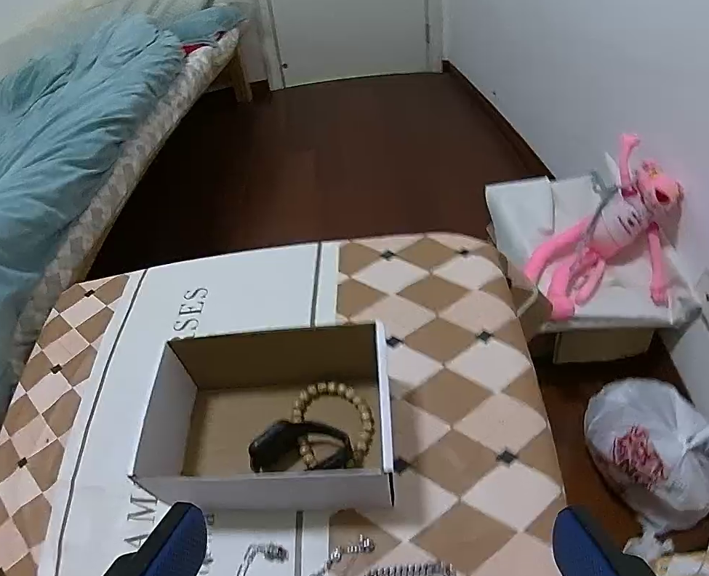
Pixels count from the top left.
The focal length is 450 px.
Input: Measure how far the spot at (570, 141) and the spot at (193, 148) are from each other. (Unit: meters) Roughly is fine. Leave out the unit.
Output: 1.52
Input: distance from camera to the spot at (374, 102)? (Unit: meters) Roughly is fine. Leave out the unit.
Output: 2.00
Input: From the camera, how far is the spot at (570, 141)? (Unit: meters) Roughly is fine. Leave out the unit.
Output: 1.11
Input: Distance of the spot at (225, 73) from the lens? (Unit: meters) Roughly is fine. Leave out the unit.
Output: 2.15
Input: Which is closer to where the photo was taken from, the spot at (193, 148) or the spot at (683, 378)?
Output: spot at (683, 378)
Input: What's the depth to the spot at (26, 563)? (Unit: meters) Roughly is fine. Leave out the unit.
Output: 0.27
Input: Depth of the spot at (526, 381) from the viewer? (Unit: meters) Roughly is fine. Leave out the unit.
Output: 0.36
